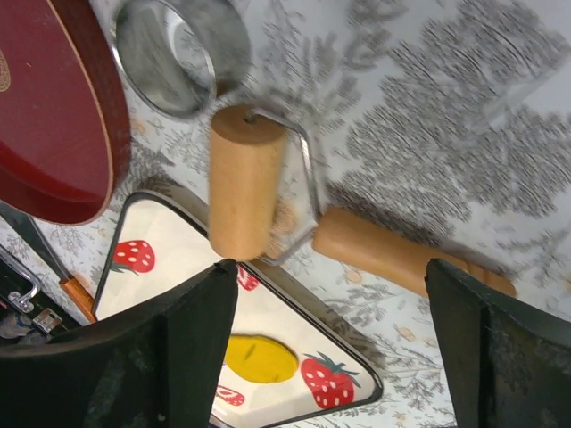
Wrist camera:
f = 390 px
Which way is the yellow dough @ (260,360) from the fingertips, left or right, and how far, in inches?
It comes to 3.0 in left.
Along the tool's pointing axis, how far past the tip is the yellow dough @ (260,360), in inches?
Close to 2.4 in.
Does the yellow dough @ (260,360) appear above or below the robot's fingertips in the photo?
The yellow dough @ (260,360) appears below the robot's fingertips in the photo.
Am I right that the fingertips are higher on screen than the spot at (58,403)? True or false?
True.
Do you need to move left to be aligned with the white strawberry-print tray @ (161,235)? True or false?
true
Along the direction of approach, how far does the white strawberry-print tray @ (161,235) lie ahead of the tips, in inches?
Looks like 4.7 in.
